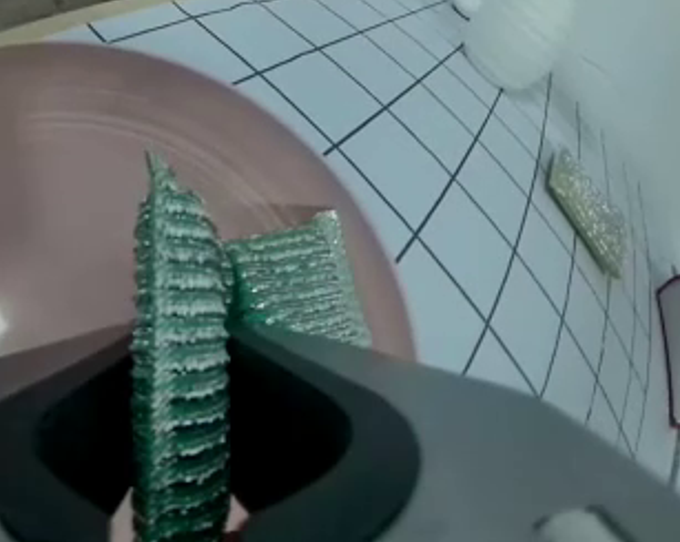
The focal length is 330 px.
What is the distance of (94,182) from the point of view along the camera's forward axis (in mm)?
101

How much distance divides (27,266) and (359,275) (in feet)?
0.417

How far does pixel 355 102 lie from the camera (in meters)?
0.211

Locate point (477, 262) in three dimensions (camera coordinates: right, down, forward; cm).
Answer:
(8.3, -0.3, 21.9)

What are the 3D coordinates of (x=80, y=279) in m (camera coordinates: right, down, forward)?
(-0.087, 0.009, 0.096)

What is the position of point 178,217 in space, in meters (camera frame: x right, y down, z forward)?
(-0.038, -0.011, 0.073)

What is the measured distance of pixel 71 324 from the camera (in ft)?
0.302

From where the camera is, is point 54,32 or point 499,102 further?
point 499,102

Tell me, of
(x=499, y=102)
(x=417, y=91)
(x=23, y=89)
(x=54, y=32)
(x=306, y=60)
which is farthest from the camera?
(x=499, y=102)

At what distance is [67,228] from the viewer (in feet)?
0.310

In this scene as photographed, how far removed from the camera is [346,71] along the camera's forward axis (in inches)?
8.67

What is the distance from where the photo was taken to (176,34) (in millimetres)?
152

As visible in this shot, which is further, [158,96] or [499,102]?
[499,102]

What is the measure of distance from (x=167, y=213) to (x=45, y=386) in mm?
48

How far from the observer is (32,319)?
0.084m

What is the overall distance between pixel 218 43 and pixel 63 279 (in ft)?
0.559

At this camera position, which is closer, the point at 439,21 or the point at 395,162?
the point at 395,162

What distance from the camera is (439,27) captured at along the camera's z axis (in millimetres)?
349

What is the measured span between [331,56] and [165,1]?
0.426 ft

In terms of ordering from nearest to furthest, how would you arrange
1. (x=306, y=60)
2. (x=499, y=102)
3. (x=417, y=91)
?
(x=306, y=60)
(x=417, y=91)
(x=499, y=102)

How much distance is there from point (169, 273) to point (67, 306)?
58 millimetres

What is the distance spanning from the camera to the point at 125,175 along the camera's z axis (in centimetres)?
10.8

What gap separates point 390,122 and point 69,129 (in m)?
0.197
